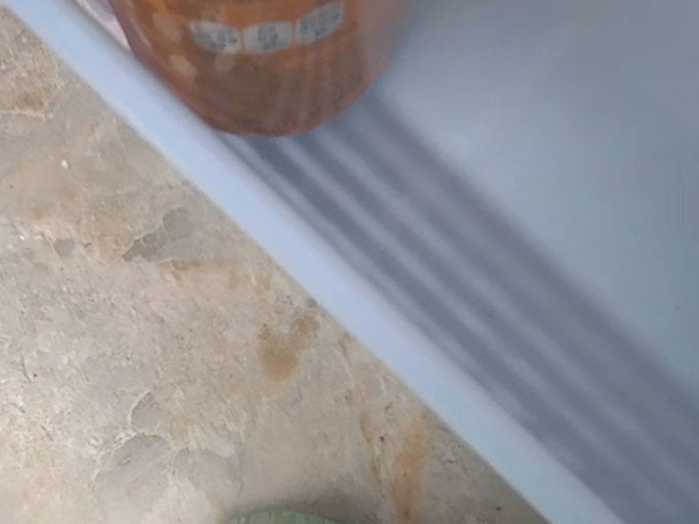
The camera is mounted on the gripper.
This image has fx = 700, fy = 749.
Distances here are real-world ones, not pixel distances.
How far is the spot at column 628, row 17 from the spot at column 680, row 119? About 2.5 centimetres.
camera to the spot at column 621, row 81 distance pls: About 18.0 centimetres.
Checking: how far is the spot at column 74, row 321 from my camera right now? About 17.0 centimetres.
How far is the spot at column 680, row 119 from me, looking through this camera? About 18.0 centimetres.
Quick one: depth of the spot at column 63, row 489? About 16.5 centimetres.
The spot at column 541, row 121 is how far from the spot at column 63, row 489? About 14.3 centimetres.
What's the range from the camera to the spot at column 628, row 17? About 18.2 centimetres.
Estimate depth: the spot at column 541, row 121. About 17.8 centimetres.
